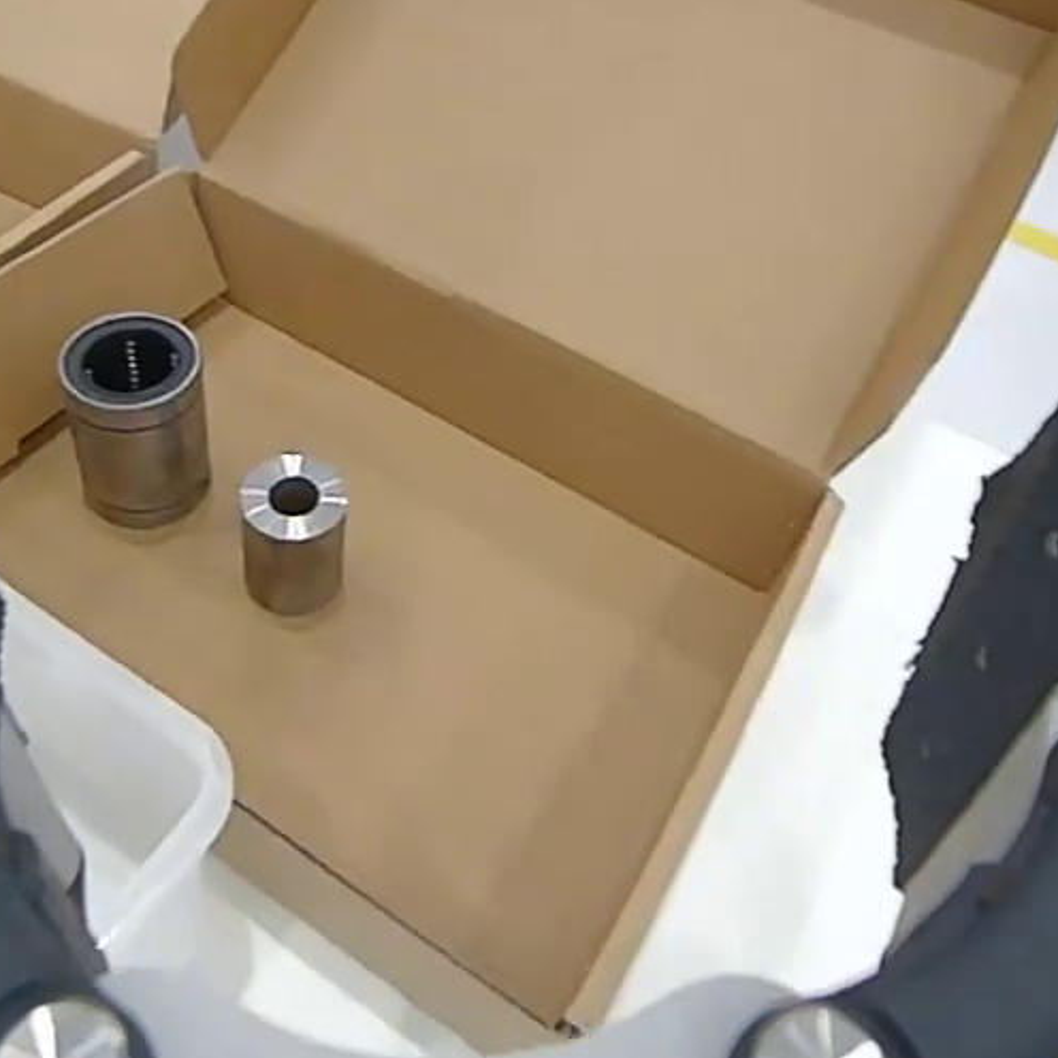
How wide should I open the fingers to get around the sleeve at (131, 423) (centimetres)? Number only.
4.7

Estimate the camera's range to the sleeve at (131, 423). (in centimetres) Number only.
36.2

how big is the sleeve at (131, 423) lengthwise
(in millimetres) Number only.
83

